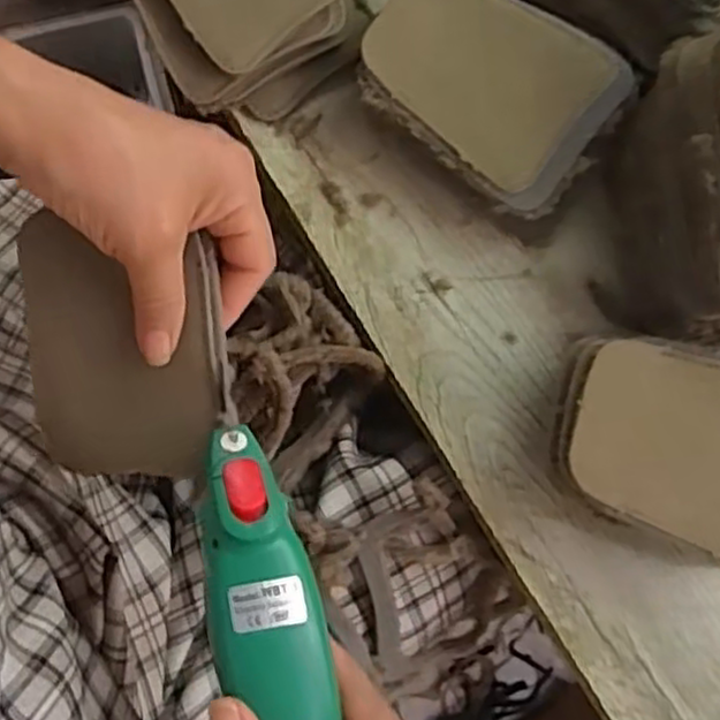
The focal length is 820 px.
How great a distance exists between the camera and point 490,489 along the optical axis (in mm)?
448

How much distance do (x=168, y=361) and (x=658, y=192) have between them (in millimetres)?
264

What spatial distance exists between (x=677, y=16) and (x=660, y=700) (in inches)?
13.67

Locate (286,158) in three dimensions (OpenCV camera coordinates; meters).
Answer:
(-0.044, -0.114, 0.453)

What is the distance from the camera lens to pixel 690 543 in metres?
0.409

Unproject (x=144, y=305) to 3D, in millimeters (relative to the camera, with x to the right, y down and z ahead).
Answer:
(-84, -21, 303)

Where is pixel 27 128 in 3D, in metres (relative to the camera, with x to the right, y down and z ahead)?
(-0.112, -0.078, 0.257)

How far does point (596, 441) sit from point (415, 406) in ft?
0.303

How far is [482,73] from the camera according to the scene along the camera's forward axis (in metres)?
0.426

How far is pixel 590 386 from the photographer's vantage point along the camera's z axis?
0.410m

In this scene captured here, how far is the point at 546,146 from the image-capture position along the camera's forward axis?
0.430 m

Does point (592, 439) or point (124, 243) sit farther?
point (592, 439)

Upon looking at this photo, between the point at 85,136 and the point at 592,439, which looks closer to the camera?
the point at 85,136

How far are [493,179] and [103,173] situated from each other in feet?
0.752

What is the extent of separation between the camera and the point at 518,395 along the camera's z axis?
0.460 m

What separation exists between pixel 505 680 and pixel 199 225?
827 millimetres

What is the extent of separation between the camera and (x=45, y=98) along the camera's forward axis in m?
0.257

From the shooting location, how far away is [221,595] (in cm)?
27.9

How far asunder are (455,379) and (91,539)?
8.22 inches

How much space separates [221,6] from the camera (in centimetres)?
40.1
